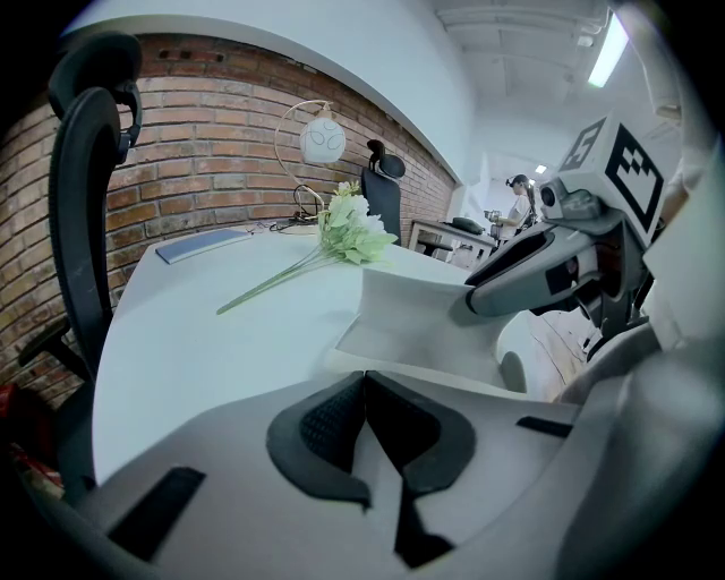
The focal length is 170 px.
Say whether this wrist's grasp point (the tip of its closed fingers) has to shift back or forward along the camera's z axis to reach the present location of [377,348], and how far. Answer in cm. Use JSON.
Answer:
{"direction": "forward", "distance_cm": 3.5}

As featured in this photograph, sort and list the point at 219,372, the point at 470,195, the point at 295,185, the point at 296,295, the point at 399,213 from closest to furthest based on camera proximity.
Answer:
the point at 219,372
the point at 296,295
the point at 295,185
the point at 399,213
the point at 470,195

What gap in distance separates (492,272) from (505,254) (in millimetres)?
24

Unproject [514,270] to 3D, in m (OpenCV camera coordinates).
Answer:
(0.098, -0.012, 0.090)

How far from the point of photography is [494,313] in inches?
3.92

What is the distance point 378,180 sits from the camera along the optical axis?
30.71 inches

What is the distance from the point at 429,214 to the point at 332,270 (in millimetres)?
2088

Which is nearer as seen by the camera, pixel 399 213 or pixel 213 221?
pixel 213 221

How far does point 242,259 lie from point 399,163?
0.995 m

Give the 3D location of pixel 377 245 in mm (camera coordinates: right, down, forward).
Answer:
(22, -77, 291)

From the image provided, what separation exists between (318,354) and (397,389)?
0.078m

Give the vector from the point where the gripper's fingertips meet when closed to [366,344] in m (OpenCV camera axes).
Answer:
(-0.007, -0.004, 0.037)

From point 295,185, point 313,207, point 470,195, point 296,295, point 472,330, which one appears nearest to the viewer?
point 472,330

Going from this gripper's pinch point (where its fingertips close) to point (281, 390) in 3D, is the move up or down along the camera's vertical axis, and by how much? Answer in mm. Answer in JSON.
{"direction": "down", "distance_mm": 25}

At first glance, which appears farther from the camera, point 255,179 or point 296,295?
point 255,179

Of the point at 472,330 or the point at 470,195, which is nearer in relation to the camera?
the point at 472,330

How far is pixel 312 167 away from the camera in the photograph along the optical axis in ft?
2.153

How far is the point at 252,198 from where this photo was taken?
20.94 inches

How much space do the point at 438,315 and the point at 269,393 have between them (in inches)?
6.08

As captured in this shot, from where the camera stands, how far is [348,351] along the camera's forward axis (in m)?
0.140

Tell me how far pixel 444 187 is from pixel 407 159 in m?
1.195

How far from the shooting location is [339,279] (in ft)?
0.840

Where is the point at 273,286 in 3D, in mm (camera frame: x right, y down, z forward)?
(-123, -4, 213)

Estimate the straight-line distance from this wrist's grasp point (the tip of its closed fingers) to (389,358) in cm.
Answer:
3.2

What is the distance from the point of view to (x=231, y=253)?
0.949 feet

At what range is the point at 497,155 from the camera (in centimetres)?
204.5

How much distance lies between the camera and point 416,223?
163.3cm
